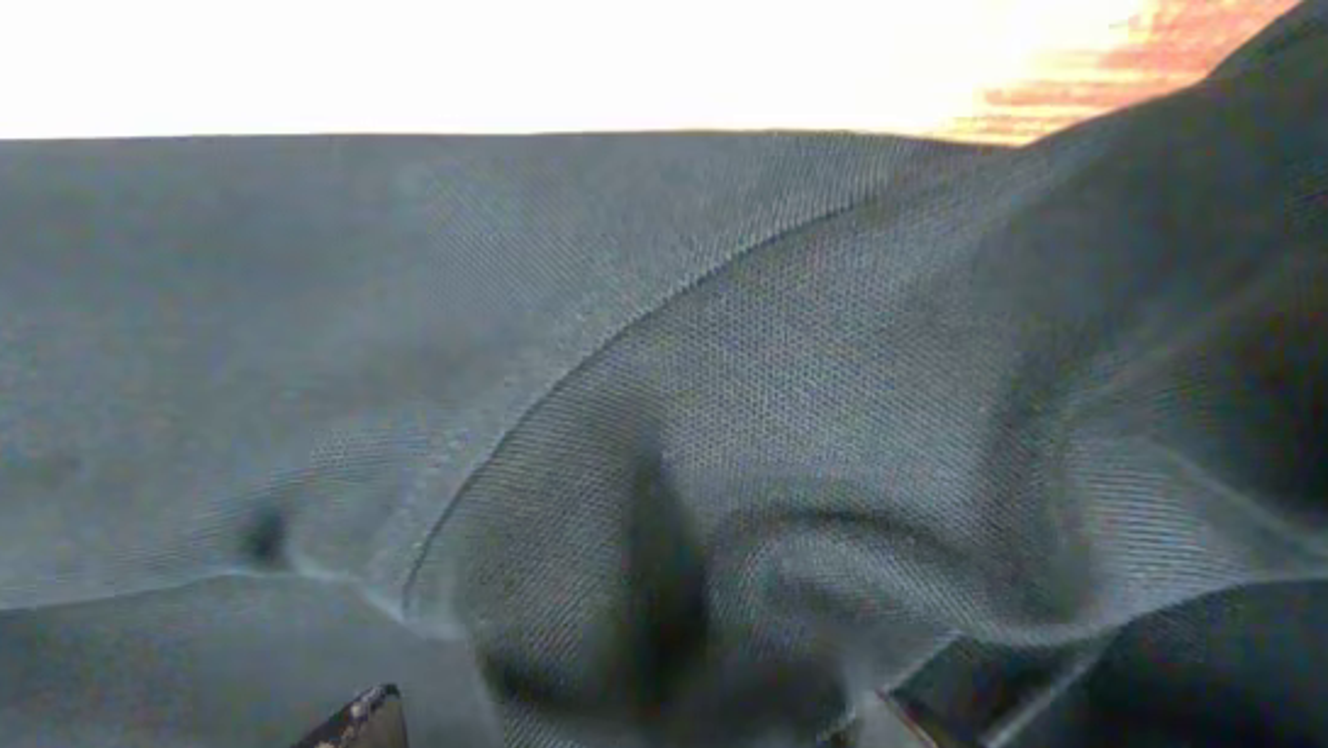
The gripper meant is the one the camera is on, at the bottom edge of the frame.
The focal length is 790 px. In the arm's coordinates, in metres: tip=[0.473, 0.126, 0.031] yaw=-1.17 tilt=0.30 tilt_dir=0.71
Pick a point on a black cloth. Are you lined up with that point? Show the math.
Black cloth: pixel (598, 434)
Spot straight below the gripper: (667, 643)
Gap right in the image ≈ -0.011 m
Gap up in the image ≈ 0.031 m
Image right, in the arm's axes = (cos(yaw), sin(yaw)) = (cos(-1.17), sin(-1.17)) = (0.390, -0.921)
Image up, in the arm's axes = (-sin(yaw), cos(yaw)) = (0.921, 0.390)
Move = gap right · image right + gap up · image up = -0.011 · (0.390, -0.921) + 0.031 · (0.921, 0.390) = (0.024, 0.022) m
Goal = tip + move = (0.473, 0.126) + (0.024, 0.022) = (0.497, 0.148) m
Distance to move = √(0.024² + 0.022²) = 0.033 m
Lined up (within 0.02 m)? 0.033 ≥ 0.02, so no
